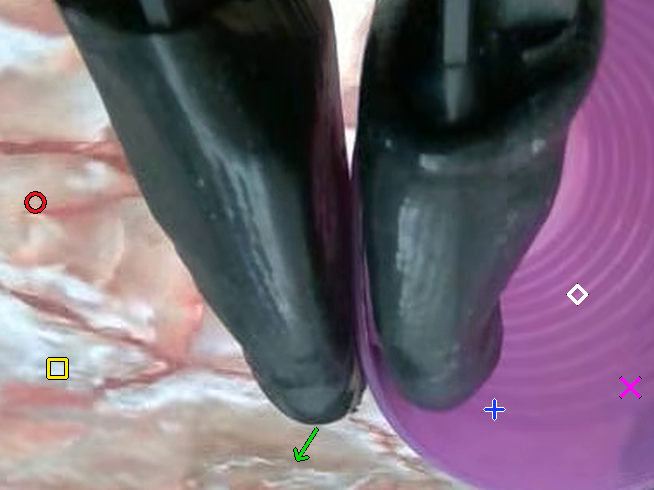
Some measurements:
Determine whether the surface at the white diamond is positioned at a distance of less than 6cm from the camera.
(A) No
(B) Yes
(A) No
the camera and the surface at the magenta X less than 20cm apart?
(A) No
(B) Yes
(B) Yes
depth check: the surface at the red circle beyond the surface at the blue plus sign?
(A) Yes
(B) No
(A) Yes
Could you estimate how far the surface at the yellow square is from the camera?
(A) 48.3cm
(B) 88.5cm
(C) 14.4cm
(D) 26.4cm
(A) 48.3cm
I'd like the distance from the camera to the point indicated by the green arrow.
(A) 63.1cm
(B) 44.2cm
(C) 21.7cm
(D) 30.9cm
(A) 63.1cm
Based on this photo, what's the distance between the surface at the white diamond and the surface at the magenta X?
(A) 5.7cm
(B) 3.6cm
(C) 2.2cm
(C) 2.2cm
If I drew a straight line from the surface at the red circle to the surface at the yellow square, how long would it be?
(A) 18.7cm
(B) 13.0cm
(A) 18.7cm
